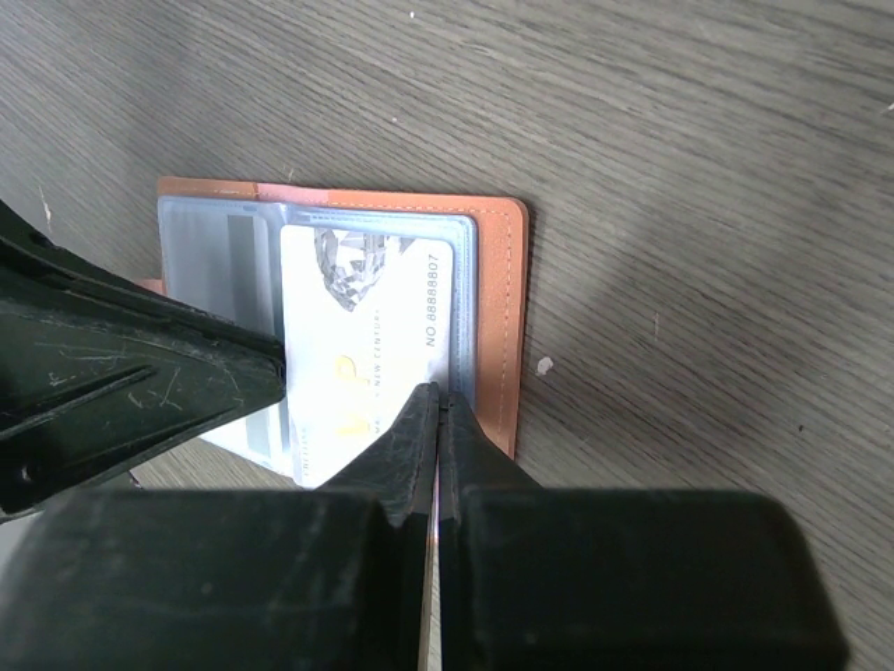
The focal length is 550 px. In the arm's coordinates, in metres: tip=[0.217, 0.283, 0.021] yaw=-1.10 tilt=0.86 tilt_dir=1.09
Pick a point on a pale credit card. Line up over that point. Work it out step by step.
Pale credit card: at (368, 306)
Where the gripper would land: (453, 394)
Offset right in the image ≈ -0.019 m
Offset up in the image ≈ 0.026 m
Image right, in the arm's axes = (cos(yaw), sin(yaw)) = (cos(-1.10), sin(-1.10)) = (0.454, -0.891)
Image up, in the arm's axes = (-sin(yaw), cos(yaw)) = (0.891, 0.454)
Move = offset right × image right + offset up × image up = -0.019 × (0.454, -0.891) + 0.026 × (0.891, 0.454) = (0.015, 0.029) m
Target = tip + move = (0.217, 0.283) + (0.015, 0.029) = (0.232, 0.312) m
Length of the move = √(0.015² + 0.029²) = 0.033 m
Already lined up (within 0.02 m)? 0.033 ≥ 0.02, so no
